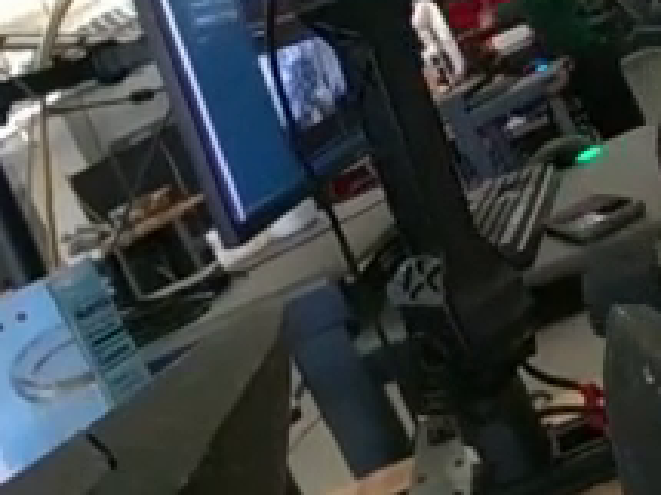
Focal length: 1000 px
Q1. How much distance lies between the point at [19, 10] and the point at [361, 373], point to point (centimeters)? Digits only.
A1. 416.1

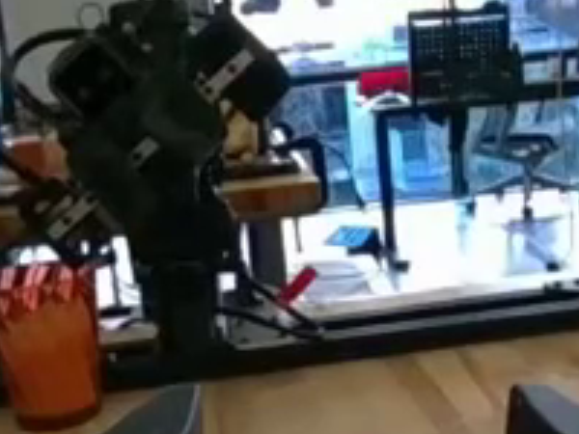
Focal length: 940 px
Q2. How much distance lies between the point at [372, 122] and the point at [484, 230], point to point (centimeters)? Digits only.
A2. 59.7

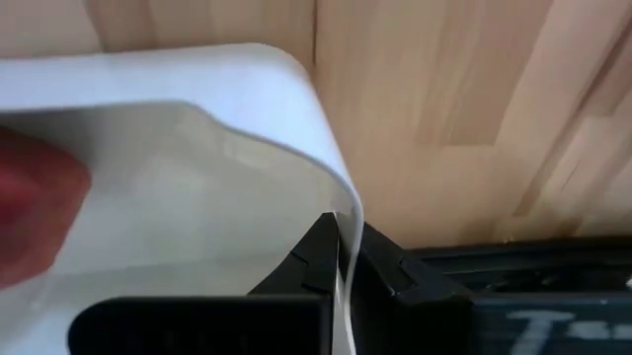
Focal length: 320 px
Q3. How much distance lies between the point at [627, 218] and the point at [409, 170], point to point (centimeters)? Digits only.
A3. 16.6

